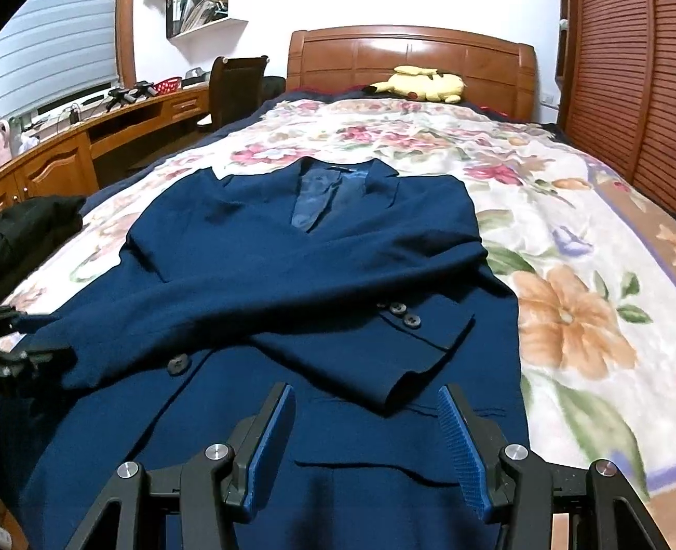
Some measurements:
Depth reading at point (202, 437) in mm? 166 millimeters
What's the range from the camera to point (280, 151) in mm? 812 millimeters
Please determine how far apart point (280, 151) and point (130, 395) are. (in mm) 744 millimeters
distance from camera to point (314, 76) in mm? 1736 millimeters
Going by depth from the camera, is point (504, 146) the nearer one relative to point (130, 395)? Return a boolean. false
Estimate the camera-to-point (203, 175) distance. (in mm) 475 millimeters
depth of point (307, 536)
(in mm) 118 millimeters
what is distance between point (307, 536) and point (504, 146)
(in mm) 1083 millimeters
